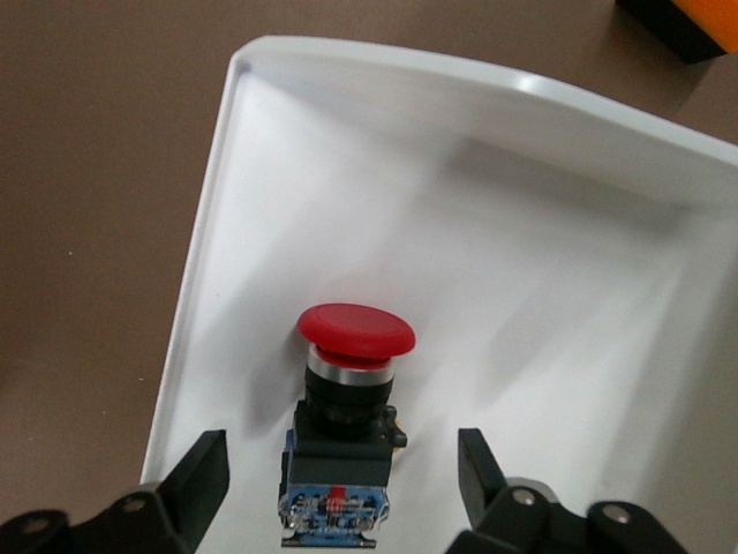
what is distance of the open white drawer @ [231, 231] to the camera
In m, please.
around 0.152 m
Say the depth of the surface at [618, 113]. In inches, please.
around 4.2 in
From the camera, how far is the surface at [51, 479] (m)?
around 0.315 m
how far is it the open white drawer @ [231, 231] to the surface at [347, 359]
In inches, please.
around 2.3 in
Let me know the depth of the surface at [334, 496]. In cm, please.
around 14.7 cm
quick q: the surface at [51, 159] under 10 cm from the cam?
no
